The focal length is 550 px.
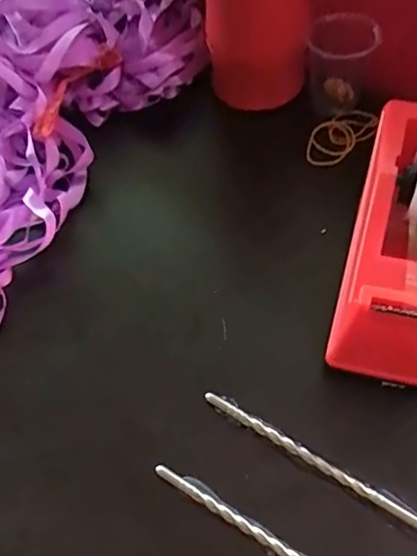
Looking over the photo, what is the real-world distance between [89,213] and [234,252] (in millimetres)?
110

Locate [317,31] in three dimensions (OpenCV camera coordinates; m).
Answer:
(0.078, -0.174, 0.427)

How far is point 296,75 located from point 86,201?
0.615ft

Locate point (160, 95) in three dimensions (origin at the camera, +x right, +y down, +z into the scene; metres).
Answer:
(-0.037, -0.138, 0.452)

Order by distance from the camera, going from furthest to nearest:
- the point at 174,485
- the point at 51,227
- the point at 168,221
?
the point at 168,221 → the point at 51,227 → the point at 174,485

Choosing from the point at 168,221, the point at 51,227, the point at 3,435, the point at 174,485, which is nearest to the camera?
the point at 174,485

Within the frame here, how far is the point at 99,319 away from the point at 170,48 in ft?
0.706

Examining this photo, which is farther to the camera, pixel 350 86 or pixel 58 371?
pixel 350 86

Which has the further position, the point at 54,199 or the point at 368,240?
the point at 54,199

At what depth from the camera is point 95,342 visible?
0.372 m

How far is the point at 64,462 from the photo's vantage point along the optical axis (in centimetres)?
31.4

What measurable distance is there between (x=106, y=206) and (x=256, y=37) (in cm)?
16.2

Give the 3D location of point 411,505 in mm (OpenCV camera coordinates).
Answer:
(104, 117, 272)

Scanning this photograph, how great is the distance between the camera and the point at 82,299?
15.19 inches

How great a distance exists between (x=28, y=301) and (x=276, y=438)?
0.192 m

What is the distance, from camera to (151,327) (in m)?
0.384

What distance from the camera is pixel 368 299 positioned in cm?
26.5

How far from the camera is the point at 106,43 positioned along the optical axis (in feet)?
1.478

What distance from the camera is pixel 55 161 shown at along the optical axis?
16.59 inches

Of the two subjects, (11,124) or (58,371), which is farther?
(11,124)

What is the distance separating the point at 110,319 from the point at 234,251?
0.336 ft

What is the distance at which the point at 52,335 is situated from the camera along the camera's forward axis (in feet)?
1.207

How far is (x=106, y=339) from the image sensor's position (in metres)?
0.376
